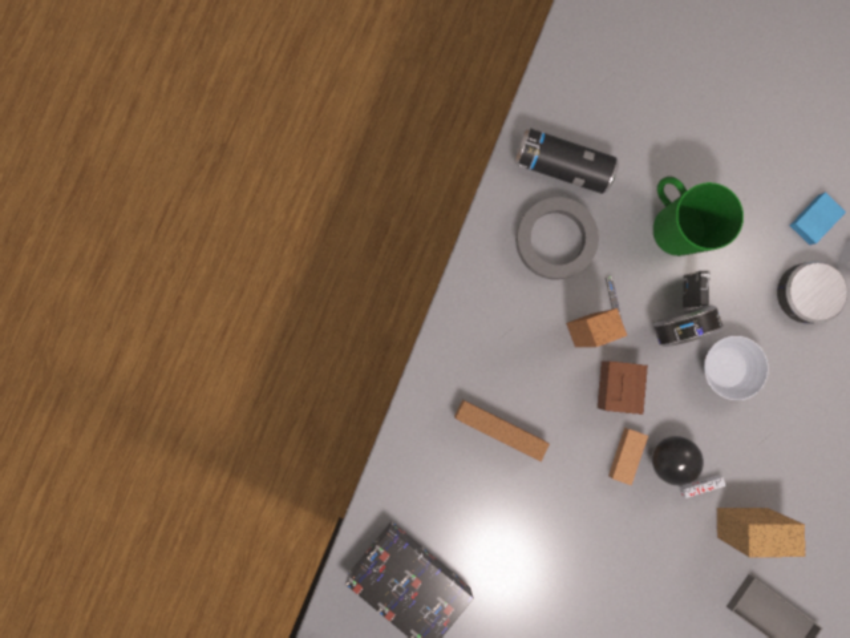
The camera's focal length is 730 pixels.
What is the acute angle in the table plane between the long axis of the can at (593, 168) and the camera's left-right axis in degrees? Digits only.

18

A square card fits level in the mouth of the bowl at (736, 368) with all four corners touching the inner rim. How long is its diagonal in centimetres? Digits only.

8

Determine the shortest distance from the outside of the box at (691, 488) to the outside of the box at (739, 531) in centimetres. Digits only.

3

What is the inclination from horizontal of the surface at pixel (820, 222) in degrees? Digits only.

0

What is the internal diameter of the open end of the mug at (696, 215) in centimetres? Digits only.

8

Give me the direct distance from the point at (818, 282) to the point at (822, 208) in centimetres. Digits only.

11

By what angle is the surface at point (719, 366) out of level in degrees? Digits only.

0

